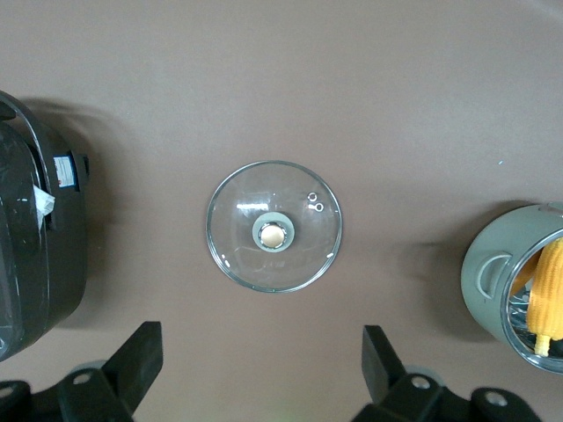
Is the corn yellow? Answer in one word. Yes
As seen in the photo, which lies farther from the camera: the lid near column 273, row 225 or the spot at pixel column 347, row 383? spot at pixel column 347, row 383
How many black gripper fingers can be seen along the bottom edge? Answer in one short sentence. There are two black gripper fingers.
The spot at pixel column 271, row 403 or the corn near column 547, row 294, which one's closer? corn near column 547, row 294
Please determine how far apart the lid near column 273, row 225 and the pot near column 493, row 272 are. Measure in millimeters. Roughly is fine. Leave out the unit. 345
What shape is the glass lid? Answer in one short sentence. The glass lid is round.
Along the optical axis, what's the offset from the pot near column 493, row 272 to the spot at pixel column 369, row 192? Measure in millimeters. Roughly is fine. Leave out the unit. 86
